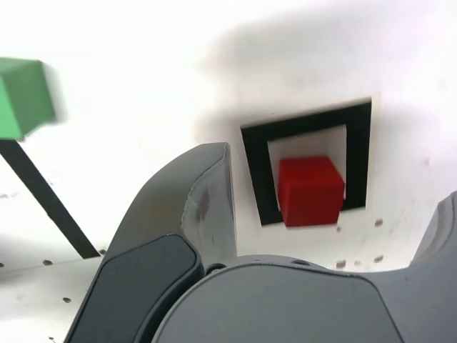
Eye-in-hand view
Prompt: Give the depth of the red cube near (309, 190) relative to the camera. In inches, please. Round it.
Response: 8 inches

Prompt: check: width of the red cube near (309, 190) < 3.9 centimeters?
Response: no

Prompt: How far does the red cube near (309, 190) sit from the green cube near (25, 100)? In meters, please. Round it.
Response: 0.19 meters

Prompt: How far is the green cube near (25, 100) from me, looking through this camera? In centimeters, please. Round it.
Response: 17 centimeters

